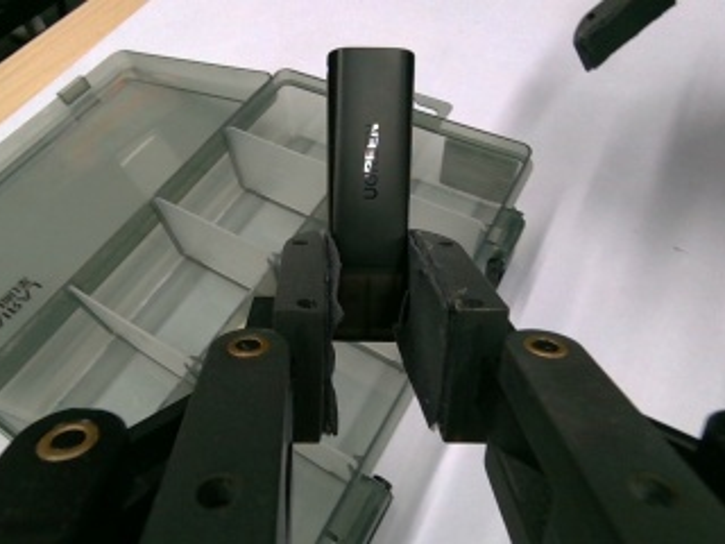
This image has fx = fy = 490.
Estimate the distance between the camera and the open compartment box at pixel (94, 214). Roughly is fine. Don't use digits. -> two hundred fifty-two millimetres
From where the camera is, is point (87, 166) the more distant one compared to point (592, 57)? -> yes
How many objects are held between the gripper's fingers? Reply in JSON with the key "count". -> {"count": 1}
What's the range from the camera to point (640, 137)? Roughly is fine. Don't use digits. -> two hundred sixty-eight millimetres
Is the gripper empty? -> No, it's holding something.
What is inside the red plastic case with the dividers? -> The case isn't red; it's clear grey, and its compartments look empty.
